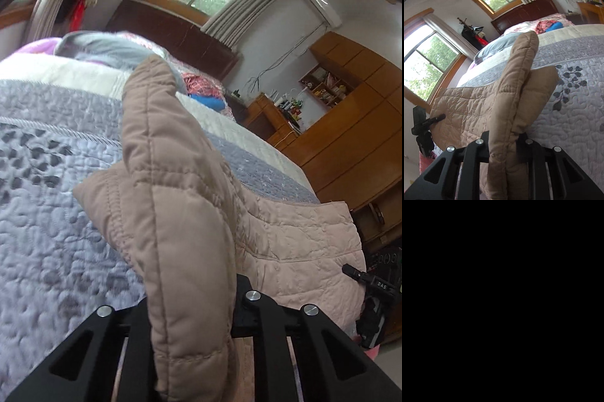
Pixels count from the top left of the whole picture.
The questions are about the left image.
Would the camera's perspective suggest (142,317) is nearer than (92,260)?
Yes

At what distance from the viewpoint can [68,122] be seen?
9.54 inches

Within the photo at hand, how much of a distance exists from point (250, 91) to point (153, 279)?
3165 mm

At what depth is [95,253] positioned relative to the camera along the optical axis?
182mm

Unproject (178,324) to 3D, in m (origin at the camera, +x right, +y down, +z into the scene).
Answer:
(-0.008, 0.043, 0.056)

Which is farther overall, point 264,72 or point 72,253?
point 264,72

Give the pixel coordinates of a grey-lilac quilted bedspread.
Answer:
[27, 223]

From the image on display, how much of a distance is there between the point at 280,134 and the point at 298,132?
0.251 meters

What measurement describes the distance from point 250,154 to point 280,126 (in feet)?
6.754

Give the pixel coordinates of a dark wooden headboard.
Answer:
(176, 34)

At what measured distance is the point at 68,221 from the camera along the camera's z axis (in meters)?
0.180

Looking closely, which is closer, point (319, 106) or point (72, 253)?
point (72, 253)

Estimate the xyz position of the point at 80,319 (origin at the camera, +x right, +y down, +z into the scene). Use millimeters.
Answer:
(-122, 116, 133)

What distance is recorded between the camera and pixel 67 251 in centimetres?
16.3

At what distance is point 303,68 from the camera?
2196mm

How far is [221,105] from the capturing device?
1462 millimetres

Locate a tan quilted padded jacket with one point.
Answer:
(293, 238)

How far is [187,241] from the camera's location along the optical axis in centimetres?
6.9

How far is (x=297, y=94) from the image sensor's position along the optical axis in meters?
2.547

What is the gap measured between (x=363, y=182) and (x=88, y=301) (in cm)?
195.8
